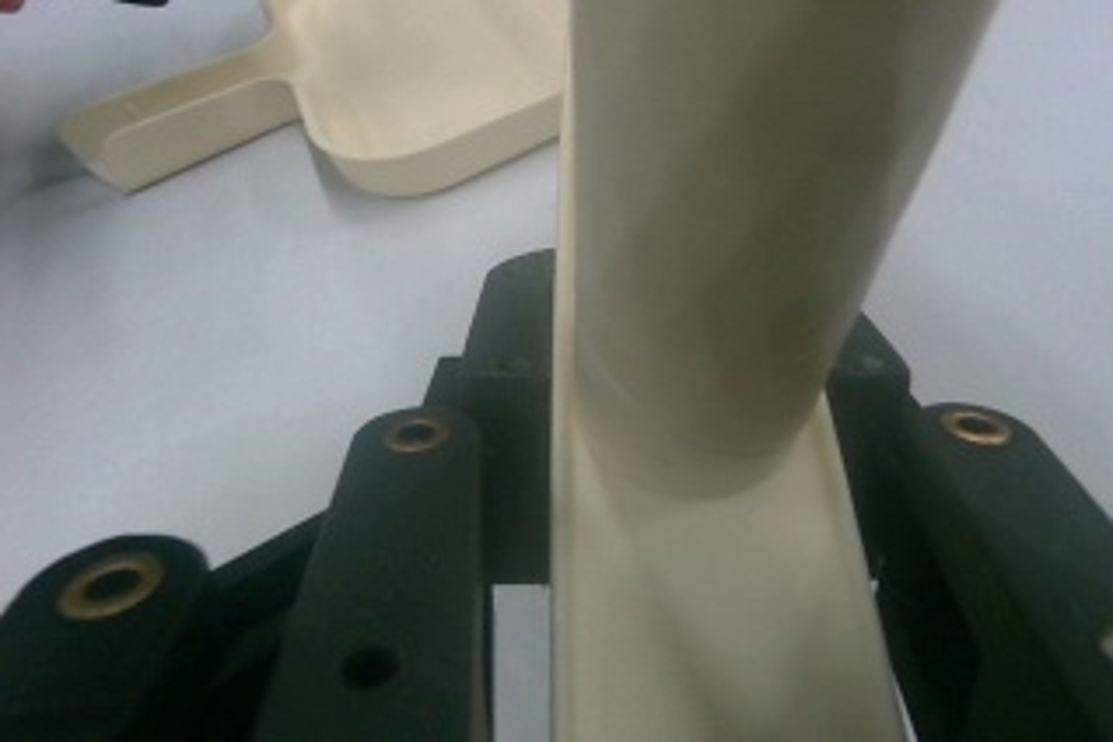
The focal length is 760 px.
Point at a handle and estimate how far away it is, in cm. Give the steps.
Pixel: (183, 120)
Edge pixels: (165, 82), (198, 159)
Apparent span = √((198 − 165)² + (159 − 82)²) = 84 px
Real span ≈ 3.0 cm
Distance = focal length × real span ÷ apparent span = 760 × 3.0 ÷ 84 = 27.1 cm
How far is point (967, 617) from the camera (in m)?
0.061
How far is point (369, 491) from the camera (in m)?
0.066
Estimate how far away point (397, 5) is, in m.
0.312
